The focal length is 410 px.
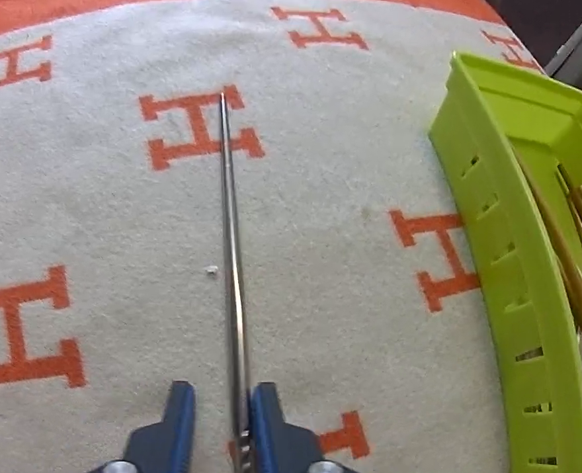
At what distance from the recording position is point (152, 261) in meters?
0.137

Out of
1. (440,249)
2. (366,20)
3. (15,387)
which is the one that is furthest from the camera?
(366,20)

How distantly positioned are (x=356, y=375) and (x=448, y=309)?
0.160 ft

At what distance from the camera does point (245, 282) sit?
5.56 inches

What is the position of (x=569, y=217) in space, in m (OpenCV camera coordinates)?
(0.164, -0.016, 0.197)

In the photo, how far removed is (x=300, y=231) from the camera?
154 millimetres

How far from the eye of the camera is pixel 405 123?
7.68 inches

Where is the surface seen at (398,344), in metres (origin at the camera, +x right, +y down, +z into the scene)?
(0.040, 0.038, 0.143)

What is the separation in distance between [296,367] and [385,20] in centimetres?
22.5

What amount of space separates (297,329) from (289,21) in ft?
0.580

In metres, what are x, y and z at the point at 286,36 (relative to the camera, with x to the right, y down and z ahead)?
(0.001, -0.112, 0.208)

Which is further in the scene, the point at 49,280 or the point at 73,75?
the point at 73,75

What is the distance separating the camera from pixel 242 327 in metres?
0.133

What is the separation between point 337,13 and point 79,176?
0.186 meters

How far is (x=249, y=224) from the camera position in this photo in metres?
0.151

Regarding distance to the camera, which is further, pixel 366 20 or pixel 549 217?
pixel 366 20

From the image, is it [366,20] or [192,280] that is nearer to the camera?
[192,280]

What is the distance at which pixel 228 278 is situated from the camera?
0.140 metres

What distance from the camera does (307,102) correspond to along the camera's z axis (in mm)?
186

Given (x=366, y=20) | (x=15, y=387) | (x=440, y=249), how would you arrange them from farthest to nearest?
(x=366, y=20) > (x=440, y=249) > (x=15, y=387)

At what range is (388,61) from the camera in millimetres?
217

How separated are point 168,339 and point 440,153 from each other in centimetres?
14.9
